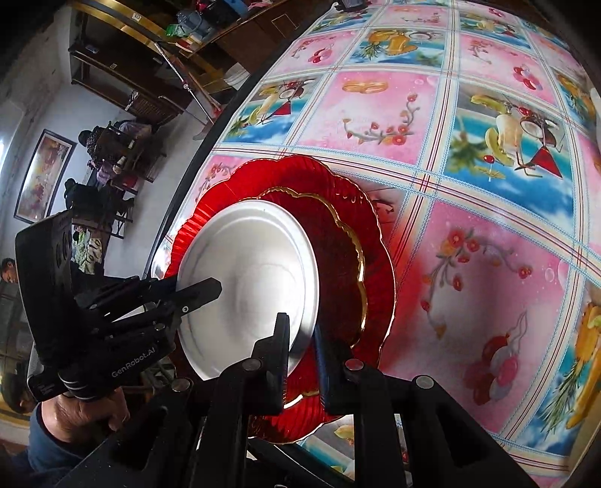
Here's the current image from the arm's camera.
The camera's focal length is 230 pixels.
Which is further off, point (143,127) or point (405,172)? point (143,127)
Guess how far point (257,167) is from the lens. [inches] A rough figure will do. 7 inches
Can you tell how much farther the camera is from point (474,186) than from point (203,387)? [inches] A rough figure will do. 2 inches
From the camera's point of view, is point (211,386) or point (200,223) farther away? point (200,223)
